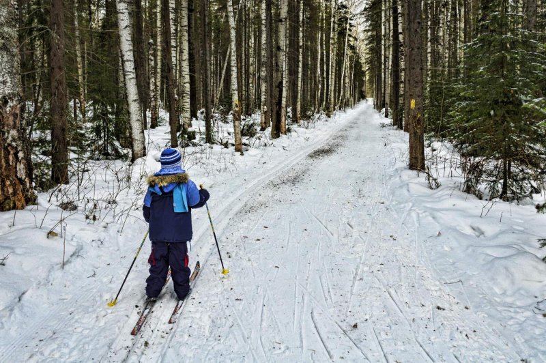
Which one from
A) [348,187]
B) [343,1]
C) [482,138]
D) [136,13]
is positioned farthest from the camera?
[343,1]

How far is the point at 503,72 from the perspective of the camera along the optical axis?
247 inches

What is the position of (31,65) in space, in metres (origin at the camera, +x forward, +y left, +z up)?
(8.88, 6.69, 3.23)

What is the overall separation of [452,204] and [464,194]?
782mm

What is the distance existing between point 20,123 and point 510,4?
9452 millimetres

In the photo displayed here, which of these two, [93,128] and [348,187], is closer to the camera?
[348,187]

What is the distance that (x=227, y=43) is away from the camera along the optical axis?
29797 mm

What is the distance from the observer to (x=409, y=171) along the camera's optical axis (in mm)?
9125

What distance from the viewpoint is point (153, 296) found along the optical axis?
3.78 meters

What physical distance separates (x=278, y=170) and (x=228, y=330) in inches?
293

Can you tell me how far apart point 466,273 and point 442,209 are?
2128 millimetres

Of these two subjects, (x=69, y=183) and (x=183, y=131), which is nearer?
(x=69, y=183)

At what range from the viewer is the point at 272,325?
3324 millimetres

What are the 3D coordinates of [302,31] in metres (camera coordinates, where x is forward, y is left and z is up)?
(22.09, -2.05, 10.34)

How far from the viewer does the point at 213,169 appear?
10.1m

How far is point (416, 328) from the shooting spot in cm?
326

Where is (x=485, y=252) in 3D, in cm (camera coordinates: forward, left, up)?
(448, -297, -100)

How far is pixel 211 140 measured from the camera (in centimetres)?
1400

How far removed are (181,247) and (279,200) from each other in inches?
152

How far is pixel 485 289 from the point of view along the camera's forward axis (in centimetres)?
385

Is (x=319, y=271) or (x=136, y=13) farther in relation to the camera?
(x=136, y=13)

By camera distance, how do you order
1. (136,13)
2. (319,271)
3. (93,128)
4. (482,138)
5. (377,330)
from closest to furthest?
(377,330) → (319,271) → (482,138) → (93,128) → (136,13)

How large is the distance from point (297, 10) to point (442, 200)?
661 inches
